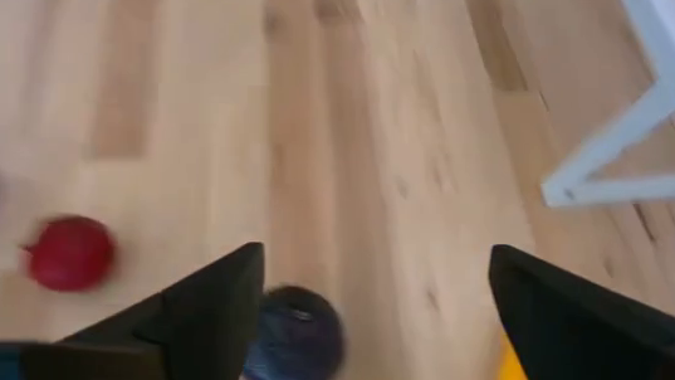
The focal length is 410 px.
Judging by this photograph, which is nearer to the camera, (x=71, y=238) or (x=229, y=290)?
(x=229, y=290)

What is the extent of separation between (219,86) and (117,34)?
107mm

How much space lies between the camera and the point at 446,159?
0.960 ft

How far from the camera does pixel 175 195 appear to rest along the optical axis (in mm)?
284

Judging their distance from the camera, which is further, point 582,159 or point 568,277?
point 582,159

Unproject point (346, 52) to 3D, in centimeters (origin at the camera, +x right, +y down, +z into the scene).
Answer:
(0.7, -11.2, 33.2)

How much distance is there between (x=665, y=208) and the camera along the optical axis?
0.276 m

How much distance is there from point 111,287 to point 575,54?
1.268 ft

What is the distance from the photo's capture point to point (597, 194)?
278mm

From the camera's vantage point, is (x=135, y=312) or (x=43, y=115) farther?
(x=43, y=115)

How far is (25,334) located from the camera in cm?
24.9

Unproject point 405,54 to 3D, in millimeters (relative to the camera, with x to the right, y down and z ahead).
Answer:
(55, -110, 330)

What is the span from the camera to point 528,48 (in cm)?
33.2

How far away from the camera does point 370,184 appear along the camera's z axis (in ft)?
0.938

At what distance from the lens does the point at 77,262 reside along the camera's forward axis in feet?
0.768

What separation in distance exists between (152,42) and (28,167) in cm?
13.5

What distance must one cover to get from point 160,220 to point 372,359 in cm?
16.6
